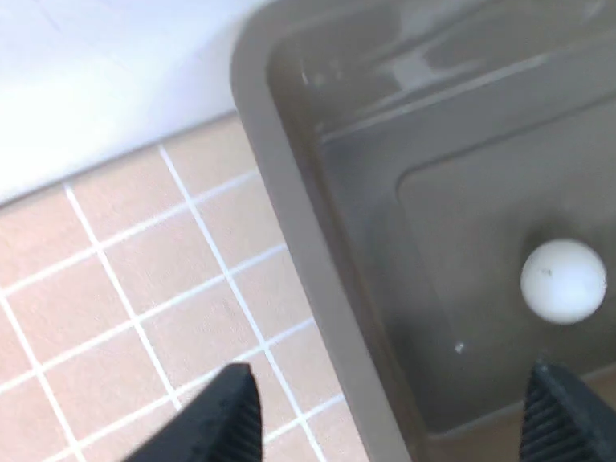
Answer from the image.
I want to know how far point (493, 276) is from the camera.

0.358 m.

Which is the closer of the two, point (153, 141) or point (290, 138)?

Point (290, 138).

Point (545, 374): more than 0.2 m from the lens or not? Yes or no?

No.

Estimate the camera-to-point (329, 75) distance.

0.319 m.

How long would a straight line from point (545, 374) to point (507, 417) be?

0.255 m.

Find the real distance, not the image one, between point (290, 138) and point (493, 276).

0.137 m.

